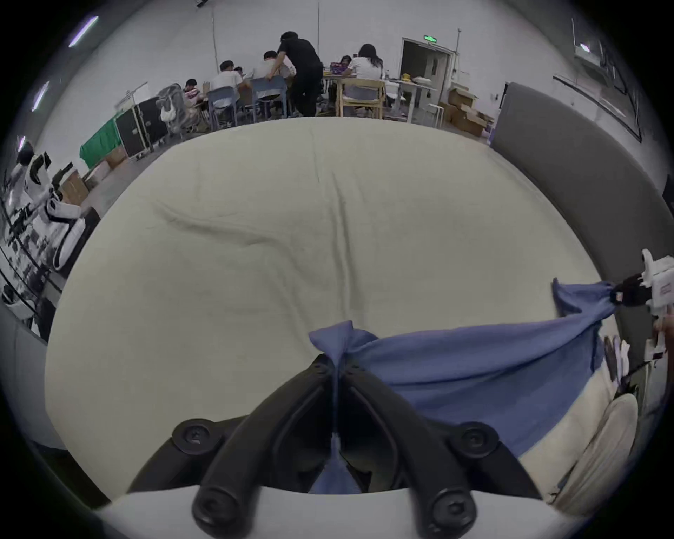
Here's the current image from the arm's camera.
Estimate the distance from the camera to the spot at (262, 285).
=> approximately 24.6 cm
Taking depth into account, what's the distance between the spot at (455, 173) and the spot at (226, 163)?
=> approximately 66.8 cm
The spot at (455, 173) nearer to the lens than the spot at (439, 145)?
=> yes
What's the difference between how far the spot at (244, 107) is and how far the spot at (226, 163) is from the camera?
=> approximately 160.1 cm
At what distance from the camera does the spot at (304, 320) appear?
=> approximately 22.2 cm
